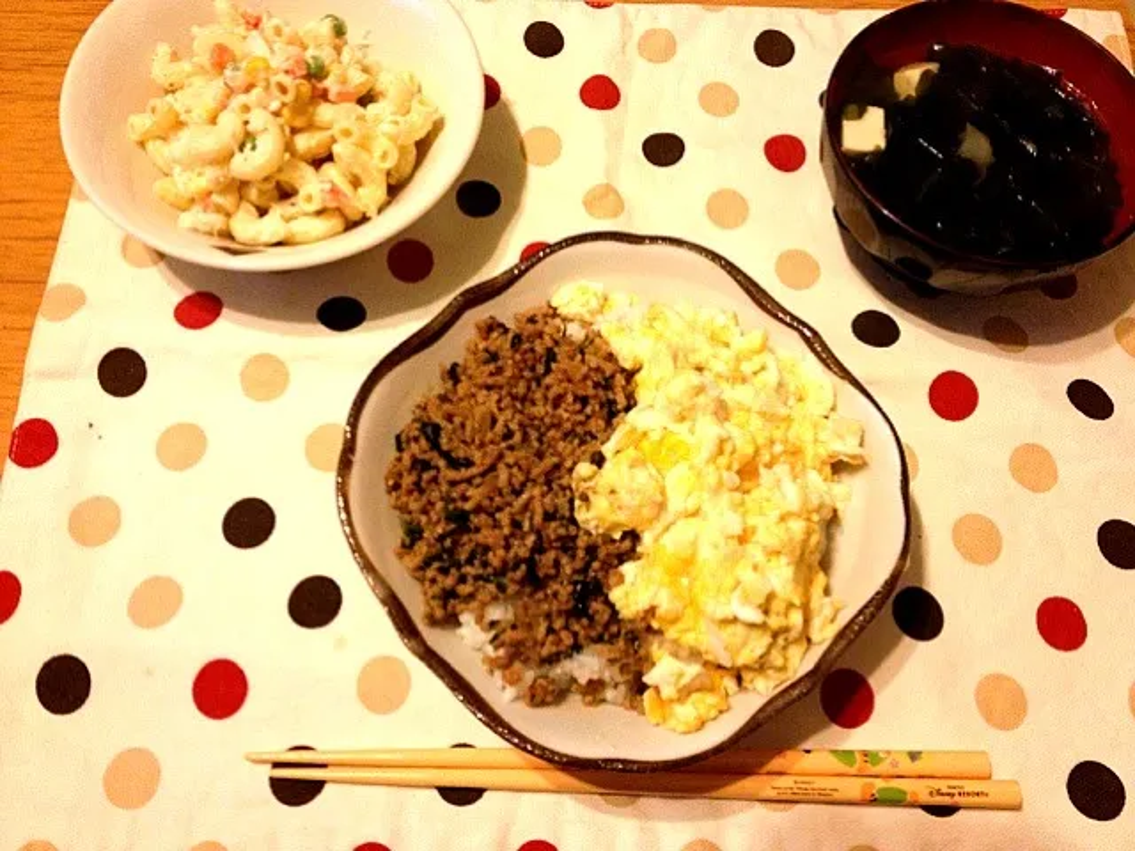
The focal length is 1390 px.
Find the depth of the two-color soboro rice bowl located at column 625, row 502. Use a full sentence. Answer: From the viewpoint of this photo, the two-color soboro rice bowl located at column 625, row 502 is 40.1 centimetres away.
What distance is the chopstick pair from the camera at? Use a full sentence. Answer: The z-distance from the camera to the chopstick pair is 41.4 centimetres.
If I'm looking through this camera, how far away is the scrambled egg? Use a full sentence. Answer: From where the picture was taken, the scrambled egg is about 40.4 centimetres away.
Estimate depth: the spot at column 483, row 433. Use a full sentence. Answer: Seen from the camera, the spot at column 483, row 433 lies at a depth of 42.1 centimetres.
